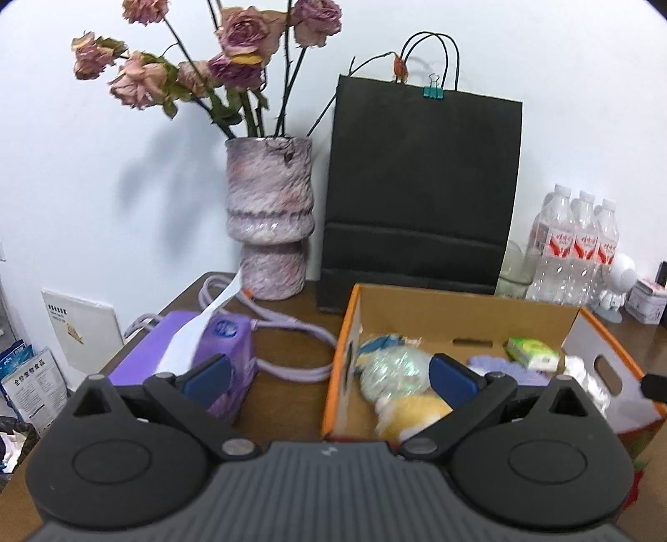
The camera's distance to the black paper bag seen at (421, 188) comes out to 38.6 cm.
The orange-edged cardboard box seen at (459, 307) appears at a camera distance of 36.9 cm.
Seen from the camera, the green tissue pack seen at (532, 352) lies at a depth of 30.9 cm.
The shiny greenish pouch seen at (394, 369) sits 26.7 cm from the camera.
Looking through the camera, the yellow plush seen at (413, 417) is about 20.4 cm away.
Depth comparison of the surface at (135, 246) and the surface at (319, 178): the farther is the surface at (135, 246).
The scene depth at the surface at (437, 63) is 39.8 cm.
